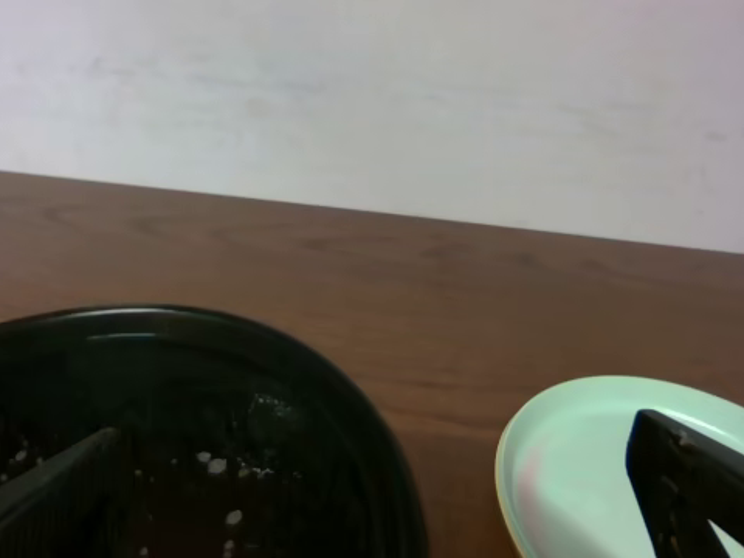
Q1. Suppose you drive the end effector forward by 7 centimeters. Would you still come up short of the plate @ 563,485?
A1. Yes

Q2. Alignment to the plate @ 563,485, two components please: lateral and vertical. Give it in cm. Just the number. Positive means right and up.
A2. (11.2, -15.4)

